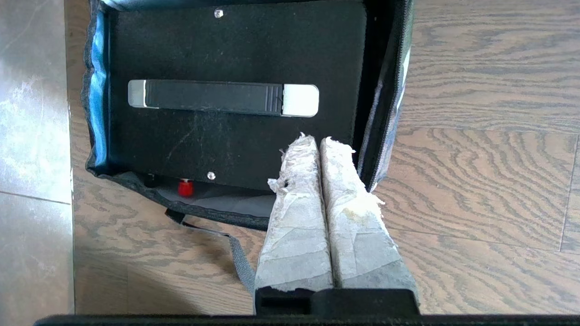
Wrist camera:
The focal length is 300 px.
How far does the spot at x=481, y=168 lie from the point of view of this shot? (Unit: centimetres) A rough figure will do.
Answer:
34 centimetres
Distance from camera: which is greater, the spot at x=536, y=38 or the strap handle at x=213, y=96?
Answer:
the spot at x=536, y=38
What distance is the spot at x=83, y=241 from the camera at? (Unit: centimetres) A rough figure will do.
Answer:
55 centimetres
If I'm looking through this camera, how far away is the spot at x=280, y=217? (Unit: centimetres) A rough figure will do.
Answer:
9 centimetres
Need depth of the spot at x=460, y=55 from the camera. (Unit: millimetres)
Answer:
336 millimetres
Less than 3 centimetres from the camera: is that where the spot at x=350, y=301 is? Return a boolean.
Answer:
false
